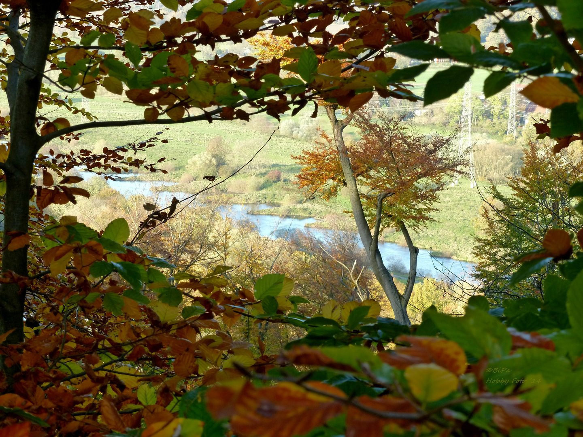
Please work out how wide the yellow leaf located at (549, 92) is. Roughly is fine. 37 millimeters
